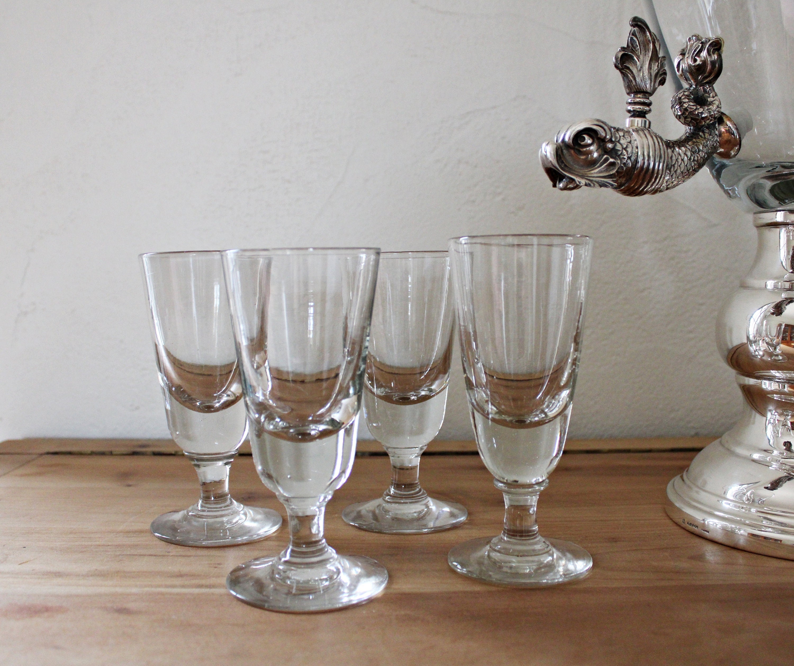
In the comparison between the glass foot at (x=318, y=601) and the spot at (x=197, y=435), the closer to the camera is the glass foot at (x=318, y=601).
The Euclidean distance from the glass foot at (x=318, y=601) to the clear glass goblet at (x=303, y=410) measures 75 mm.
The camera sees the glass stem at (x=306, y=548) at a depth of 461 mm.
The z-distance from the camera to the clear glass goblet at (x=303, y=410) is 446 mm.
